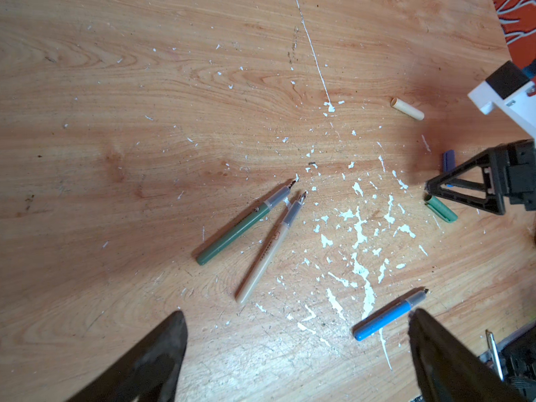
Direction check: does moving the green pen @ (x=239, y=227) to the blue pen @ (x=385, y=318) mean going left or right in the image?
right
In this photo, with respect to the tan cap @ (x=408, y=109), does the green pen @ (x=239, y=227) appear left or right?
left
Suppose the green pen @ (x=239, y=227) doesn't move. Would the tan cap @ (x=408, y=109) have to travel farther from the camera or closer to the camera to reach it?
closer
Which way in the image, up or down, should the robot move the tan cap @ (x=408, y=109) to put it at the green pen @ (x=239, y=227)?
down
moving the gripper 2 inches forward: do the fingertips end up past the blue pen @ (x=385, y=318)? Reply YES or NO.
NO
